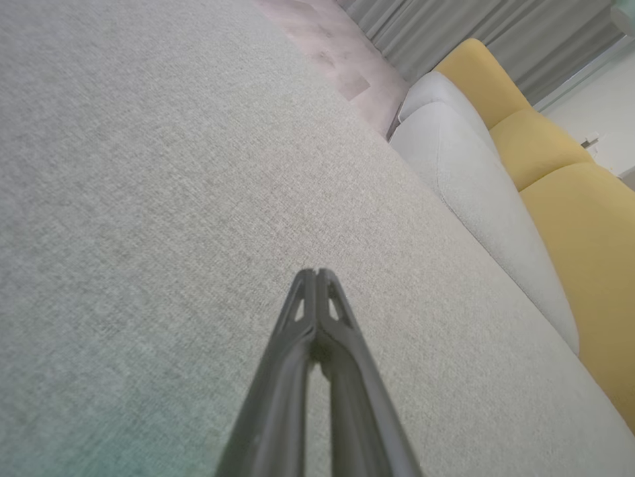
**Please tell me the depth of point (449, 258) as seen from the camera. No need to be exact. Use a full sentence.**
The depth of point (449, 258) is 298mm.

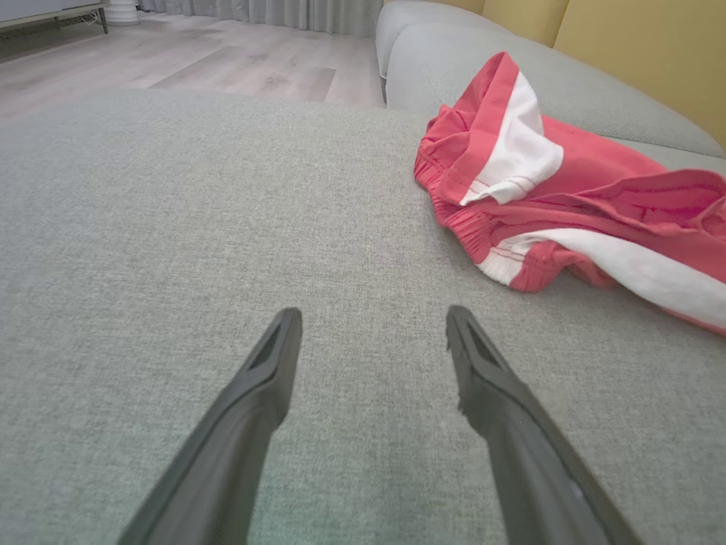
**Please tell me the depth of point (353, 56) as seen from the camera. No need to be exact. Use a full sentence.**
The depth of point (353, 56) is 2508mm.

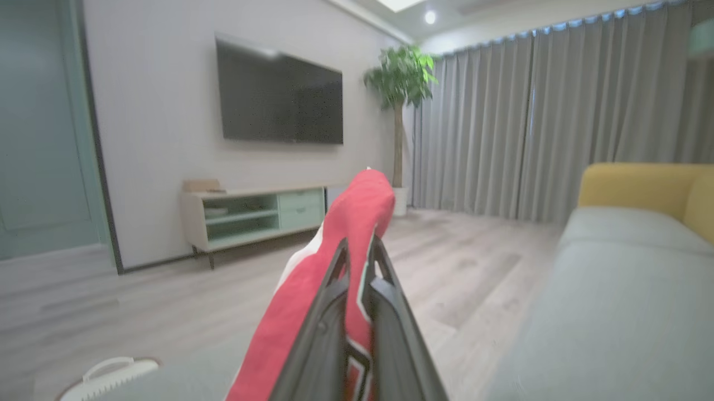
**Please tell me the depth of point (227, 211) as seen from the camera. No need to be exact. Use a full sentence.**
The depth of point (227, 211) is 1990mm.

